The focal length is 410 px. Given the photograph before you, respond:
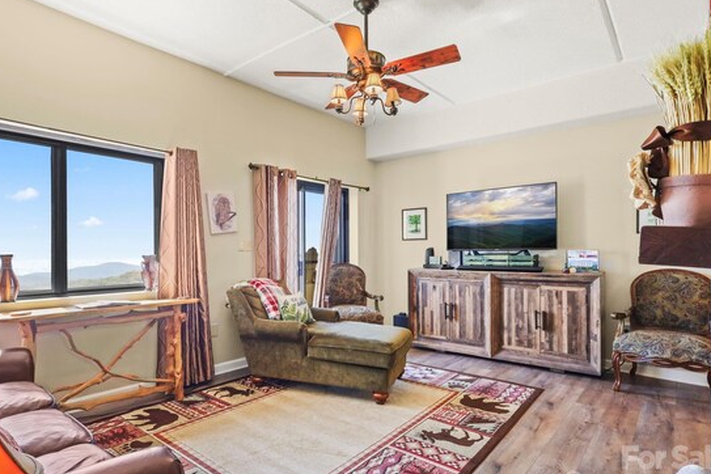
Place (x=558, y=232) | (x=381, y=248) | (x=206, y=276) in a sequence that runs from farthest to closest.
(x=381, y=248) → (x=558, y=232) → (x=206, y=276)

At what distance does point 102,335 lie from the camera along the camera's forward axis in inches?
124

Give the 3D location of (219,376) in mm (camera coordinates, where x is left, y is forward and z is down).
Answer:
(1306, 3824, 1334)

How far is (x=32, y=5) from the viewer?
280cm

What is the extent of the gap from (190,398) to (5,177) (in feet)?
7.10

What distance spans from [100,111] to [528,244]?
4.28 metres

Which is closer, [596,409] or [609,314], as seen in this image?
[596,409]

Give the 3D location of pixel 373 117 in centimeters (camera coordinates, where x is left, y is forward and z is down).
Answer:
(-23, 537, -156)

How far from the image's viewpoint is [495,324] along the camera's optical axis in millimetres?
4473

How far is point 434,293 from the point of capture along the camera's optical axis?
487cm

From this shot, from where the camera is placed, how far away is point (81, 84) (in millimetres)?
3044

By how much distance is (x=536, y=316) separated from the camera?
13.9 feet

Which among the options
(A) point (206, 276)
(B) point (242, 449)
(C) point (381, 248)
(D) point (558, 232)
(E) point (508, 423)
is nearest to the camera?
(B) point (242, 449)

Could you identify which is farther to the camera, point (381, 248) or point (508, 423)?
point (381, 248)

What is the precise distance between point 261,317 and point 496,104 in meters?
3.46

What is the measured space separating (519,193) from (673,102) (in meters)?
3.87

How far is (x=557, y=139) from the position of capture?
4560mm

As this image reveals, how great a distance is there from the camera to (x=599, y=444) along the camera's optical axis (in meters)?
2.59

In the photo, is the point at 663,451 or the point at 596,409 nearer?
the point at 663,451

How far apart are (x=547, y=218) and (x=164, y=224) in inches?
151

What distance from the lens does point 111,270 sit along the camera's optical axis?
3413 mm

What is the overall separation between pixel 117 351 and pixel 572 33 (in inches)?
177

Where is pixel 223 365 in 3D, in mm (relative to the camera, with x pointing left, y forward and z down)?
(1306, 3942, 1271)
